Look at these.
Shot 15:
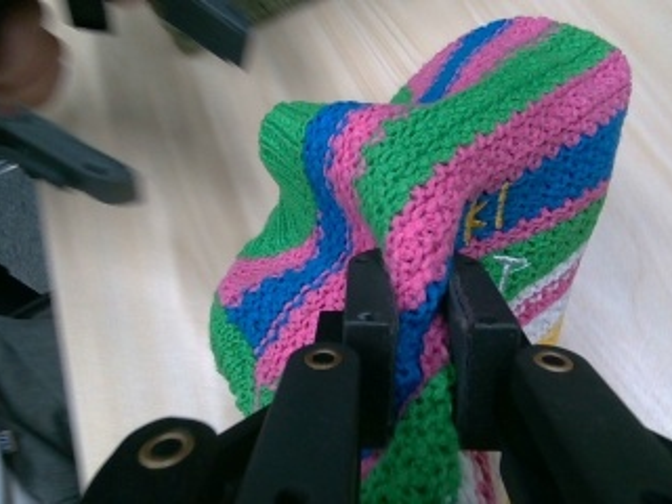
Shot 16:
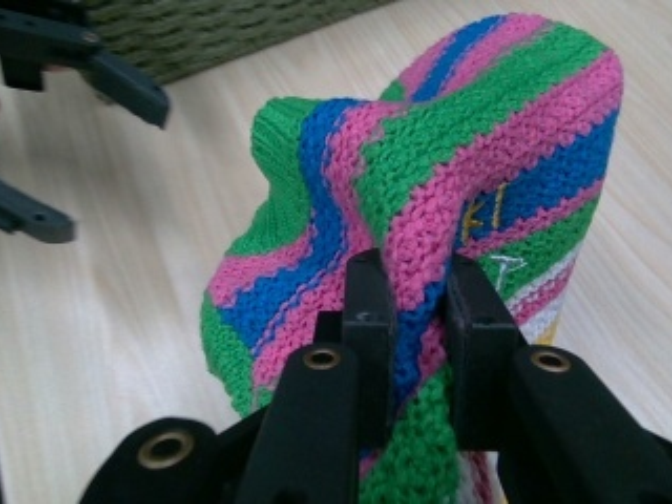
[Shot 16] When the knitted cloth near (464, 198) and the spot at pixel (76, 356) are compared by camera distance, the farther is the spot at pixel (76, 356).
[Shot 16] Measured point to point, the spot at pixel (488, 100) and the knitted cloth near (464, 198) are 2.3 cm apart.
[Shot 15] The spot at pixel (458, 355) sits 7.7 cm from the camera.
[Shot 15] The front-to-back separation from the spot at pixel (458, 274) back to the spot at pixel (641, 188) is 10.6 cm.
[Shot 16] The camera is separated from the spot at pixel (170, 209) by 28.9 cm.
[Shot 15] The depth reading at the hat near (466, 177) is 9.0 cm.
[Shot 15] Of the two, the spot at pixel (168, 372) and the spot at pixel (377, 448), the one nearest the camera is the spot at pixel (377, 448).
